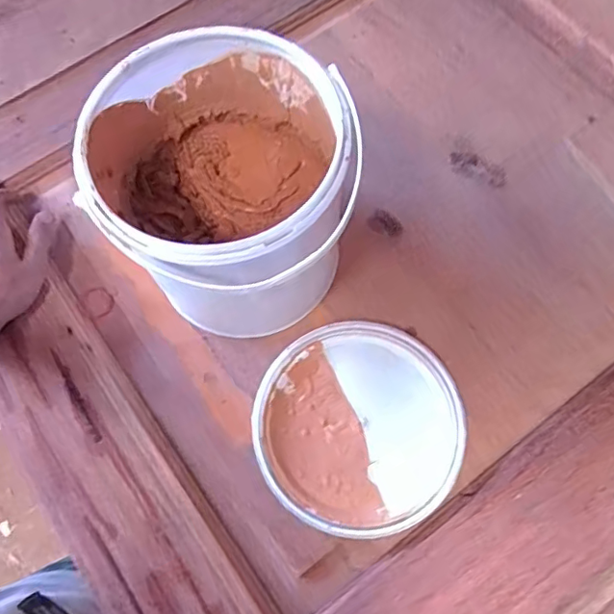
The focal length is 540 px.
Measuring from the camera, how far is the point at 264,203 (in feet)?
1.48

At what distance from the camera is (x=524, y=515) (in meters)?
0.44

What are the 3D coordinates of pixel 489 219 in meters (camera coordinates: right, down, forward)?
(0.183, -0.087, 0.544)

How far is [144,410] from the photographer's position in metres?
0.49

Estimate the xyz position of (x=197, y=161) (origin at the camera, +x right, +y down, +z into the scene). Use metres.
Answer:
(-0.093, -0.124, 0.460)

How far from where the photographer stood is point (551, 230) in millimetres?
539

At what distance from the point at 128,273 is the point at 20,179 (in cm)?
16.1

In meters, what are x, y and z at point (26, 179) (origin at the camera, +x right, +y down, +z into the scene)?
(-0.291, -0.132, 0.563)

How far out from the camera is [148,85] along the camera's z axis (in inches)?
16.14

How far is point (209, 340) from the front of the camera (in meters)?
0.50

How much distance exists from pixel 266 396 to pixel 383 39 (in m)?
0.43

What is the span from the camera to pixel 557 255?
0.53 meters

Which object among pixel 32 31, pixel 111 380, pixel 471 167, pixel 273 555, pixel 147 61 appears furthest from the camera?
pixel 32 31

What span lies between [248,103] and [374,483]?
33.7cm

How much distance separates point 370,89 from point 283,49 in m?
0.23

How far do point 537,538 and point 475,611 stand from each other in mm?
75

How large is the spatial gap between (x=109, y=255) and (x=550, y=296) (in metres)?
0.43

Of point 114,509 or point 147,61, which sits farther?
point 114,509

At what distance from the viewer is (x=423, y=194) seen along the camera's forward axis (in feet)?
1.81

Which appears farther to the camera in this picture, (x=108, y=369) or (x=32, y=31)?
(x=32, y=31)

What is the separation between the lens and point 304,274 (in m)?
0.50

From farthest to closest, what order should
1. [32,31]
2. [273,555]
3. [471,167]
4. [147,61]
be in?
1. [32,31]
2. [471,167]
3. [273,555]
4. [147,61]
